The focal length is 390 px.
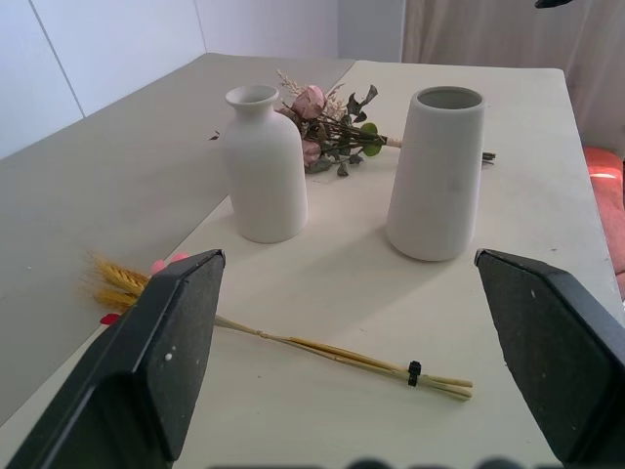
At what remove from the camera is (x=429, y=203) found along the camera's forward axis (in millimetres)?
314

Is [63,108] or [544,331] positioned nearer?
[544,331]

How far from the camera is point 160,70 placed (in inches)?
34.97

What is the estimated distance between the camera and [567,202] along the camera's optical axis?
16.13 inches

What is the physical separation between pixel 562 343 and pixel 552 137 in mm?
559

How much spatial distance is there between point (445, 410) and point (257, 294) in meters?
0.179

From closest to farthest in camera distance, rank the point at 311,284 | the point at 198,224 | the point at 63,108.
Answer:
the point at 311,284 → the point at 198,224 → the point at 63,108

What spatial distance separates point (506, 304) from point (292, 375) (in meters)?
0.220

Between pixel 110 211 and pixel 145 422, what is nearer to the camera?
pixel 145 422

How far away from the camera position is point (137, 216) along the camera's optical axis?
1.501ft

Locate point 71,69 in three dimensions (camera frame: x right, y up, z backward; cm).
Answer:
(-43.8, 30.6, -68.8)

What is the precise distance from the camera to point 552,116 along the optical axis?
574 millimetres

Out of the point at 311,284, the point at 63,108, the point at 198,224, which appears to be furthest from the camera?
the point at 63,108

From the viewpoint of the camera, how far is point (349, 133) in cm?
49.8

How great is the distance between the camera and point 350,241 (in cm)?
38.9

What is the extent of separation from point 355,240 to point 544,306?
0.315 metres

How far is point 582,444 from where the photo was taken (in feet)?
0.215

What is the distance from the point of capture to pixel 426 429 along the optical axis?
247 mm

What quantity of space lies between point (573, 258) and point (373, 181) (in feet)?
0.734

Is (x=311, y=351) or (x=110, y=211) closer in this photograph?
(x=311, y=351)

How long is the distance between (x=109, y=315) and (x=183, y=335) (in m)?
0.313

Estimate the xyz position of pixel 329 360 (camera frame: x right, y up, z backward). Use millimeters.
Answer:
(13, -92, -289)

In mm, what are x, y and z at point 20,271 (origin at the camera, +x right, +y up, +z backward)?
(-309, -35, -400)
